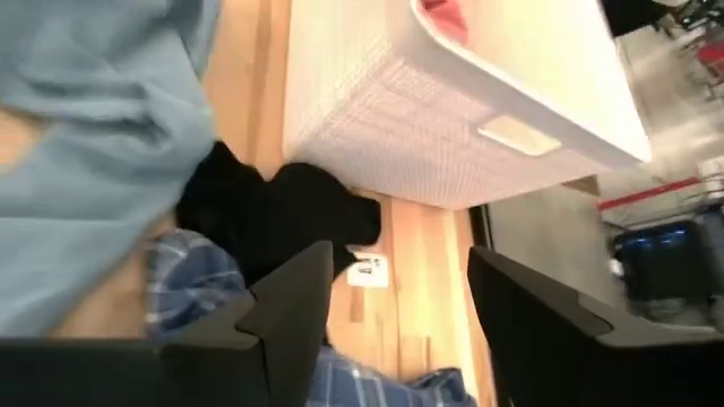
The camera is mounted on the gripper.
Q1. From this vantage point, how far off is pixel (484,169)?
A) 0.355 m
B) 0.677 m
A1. A)

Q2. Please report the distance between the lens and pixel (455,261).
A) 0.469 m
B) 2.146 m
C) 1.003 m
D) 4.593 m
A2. A)

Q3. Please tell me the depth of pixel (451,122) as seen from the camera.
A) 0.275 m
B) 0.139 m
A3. A)

